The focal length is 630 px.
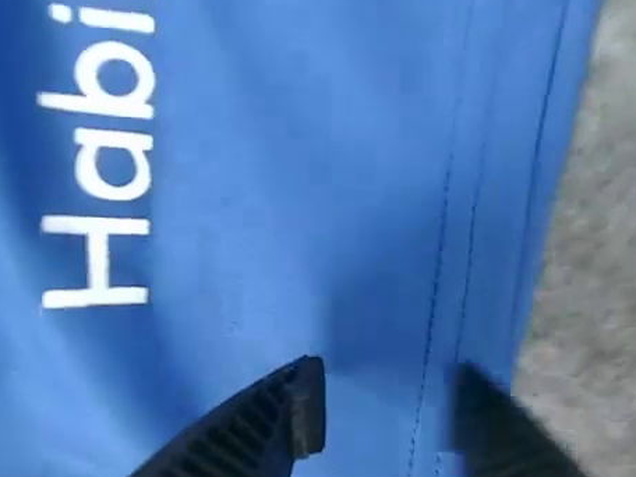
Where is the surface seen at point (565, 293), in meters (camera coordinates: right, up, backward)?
(0.053, -0.012, -0.132)

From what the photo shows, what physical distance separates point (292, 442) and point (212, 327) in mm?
30

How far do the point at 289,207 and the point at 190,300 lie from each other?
0.095 feet

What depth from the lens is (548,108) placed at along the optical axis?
12.2 cm

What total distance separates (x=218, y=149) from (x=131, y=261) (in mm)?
29

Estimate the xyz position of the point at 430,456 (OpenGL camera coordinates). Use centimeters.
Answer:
(2.5, -4.9, -13.7)

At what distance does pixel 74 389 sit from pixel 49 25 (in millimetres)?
72

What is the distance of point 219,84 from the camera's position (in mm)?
121

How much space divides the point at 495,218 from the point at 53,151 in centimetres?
8.8

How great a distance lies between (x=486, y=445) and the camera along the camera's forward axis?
100mm

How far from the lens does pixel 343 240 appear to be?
0.413 feet

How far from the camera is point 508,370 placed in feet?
0.448

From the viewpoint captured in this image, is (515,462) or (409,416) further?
(409,416)

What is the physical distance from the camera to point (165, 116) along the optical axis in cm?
12.5

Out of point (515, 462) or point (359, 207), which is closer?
point (515, 462)

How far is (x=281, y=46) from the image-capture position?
4.64 inches

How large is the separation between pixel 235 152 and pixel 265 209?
0.041ft

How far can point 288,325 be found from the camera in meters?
0.131

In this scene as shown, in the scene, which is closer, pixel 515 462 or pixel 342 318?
pixel 515 462

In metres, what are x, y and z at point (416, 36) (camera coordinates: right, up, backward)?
(0.018, 0.036, -0.115)

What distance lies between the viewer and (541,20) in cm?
11.8
